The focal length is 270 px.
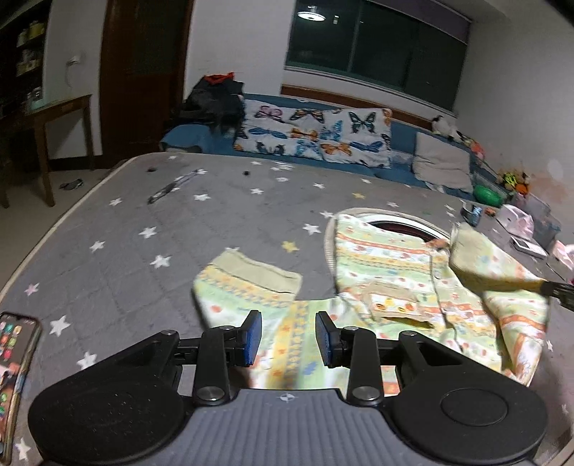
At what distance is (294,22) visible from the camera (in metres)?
1.933

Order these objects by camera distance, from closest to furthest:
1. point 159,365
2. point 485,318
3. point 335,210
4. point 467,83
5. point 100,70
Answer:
point 159,365 < point 485,318 < point 335,210 < point 100,70 < point 467,83

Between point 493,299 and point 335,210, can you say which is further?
point 335,210

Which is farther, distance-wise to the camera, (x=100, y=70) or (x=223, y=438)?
(x=100, y=70)

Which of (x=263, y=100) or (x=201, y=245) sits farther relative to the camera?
(x=263, y=100)

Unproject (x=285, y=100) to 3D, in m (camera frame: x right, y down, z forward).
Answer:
(-0.027, -1.136, 1.783)

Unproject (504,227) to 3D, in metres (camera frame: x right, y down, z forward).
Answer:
(0.629, -0.070, 0.585)

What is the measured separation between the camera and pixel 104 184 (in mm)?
433

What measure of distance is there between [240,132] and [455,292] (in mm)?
1754

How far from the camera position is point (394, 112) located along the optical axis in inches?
83.16

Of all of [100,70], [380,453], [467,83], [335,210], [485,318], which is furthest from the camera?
[467,83]

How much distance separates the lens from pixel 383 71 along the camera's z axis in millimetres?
2289

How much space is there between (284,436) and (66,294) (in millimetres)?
309

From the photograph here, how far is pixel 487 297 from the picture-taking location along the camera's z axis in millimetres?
313

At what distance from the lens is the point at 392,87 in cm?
237.4

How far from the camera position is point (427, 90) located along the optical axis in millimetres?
2366

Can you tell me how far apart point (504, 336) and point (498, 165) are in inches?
99.87

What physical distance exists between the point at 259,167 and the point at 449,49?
326.1 cm

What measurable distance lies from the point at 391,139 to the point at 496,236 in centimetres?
171.1

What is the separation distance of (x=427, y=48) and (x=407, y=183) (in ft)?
6.459

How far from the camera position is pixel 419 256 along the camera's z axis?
15.32 inches

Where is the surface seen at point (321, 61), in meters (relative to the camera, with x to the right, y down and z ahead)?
(0.337, -1.964, 2.237)

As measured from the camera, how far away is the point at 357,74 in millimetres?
2324
